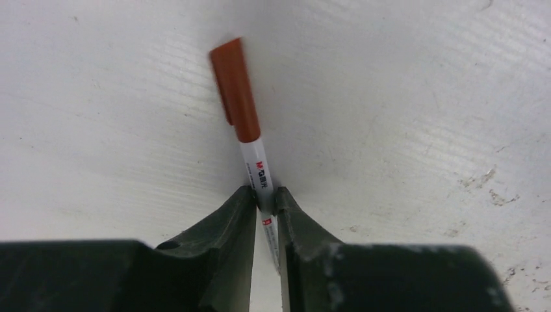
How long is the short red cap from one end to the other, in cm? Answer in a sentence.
Taking its longest dimension, the short red cap measures about 4.1 cm.
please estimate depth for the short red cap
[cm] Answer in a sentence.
The camera sees the short red cap at a depth of 10.8 cm.
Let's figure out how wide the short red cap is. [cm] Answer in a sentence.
From the image, the width of the short red cap is estimated at 1.3 cm.
